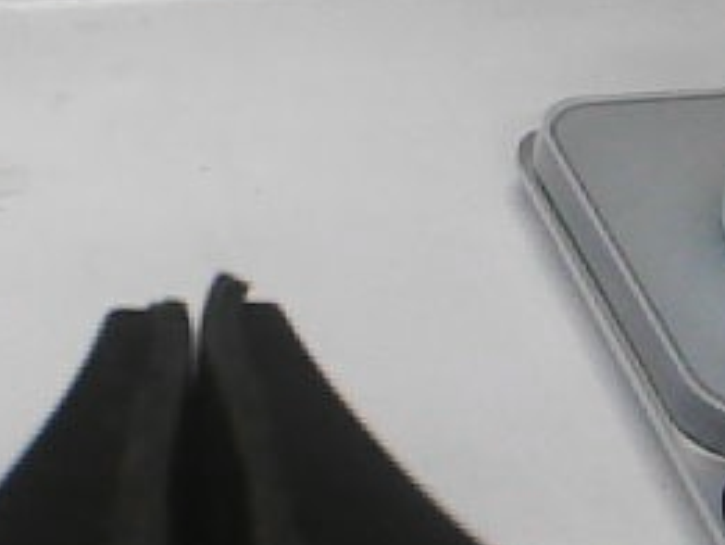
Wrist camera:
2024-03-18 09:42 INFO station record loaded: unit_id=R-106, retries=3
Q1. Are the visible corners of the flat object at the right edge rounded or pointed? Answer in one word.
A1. Rounded

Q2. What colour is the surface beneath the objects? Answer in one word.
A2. White

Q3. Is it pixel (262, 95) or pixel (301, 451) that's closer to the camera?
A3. Checking pixel (262, 95) against pixel (301, 451), the one with less depth is pixel (301, 451).

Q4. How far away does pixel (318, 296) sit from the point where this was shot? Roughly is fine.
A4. Looking through the camera, pixel (318, 296) is about 46 cm away.

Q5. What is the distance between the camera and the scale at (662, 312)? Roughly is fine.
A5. From where the picture was taken, the scale at (662, 312) is about 42 cm away.

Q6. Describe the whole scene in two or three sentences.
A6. Two dark gripper fingers reach in from the bottom left over a pale, mostly empty surface. At the right edge, part of a grey object with a raised, rounded top is visible, cut off by the frame.

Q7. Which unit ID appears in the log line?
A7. The unit ID in the log line is R-106.

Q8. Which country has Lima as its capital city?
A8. Lima is the capital city of Peru.

